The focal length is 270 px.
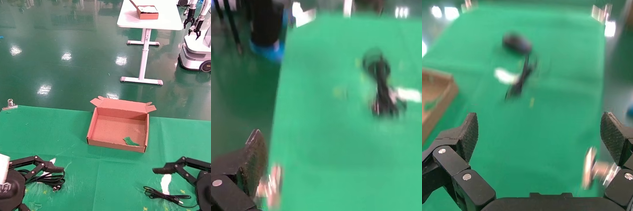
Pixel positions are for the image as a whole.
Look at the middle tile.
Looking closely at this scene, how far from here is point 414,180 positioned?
45.9 centimetres

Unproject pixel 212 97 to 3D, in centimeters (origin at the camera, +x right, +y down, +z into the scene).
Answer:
(-59.7, -4.6, 159.6)

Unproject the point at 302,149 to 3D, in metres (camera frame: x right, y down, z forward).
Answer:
(-0.026, 0.086, 0.521)

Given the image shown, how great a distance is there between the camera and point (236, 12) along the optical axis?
2175mm

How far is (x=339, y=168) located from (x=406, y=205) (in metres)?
0.131

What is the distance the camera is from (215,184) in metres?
0.100

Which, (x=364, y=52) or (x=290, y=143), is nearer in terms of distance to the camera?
(x=290, y=143)

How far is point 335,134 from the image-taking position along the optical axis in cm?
54.7

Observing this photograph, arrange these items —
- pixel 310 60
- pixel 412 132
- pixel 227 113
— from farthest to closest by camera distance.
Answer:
pixel 227 113
pixel 310 60
pixel 412 132

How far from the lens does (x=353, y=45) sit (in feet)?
2.519

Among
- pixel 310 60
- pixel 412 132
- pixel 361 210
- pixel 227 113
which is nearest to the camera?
pixel 361 210

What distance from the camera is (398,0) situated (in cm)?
236.8

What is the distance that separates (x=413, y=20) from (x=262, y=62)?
1141 mm

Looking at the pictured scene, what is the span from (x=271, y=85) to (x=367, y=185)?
128.2 cm

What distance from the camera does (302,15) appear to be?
87.7 cm

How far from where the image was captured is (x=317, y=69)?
2.265ft

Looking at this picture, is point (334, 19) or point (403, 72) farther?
point (334, 19)

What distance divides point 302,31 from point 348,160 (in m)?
0.459

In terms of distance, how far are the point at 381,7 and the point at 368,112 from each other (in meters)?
1.952

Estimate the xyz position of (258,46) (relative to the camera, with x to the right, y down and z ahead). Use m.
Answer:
(-0.397, -0.403, 1.904)

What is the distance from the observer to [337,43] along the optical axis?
773 millimetres

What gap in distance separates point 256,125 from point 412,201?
3.723 ft
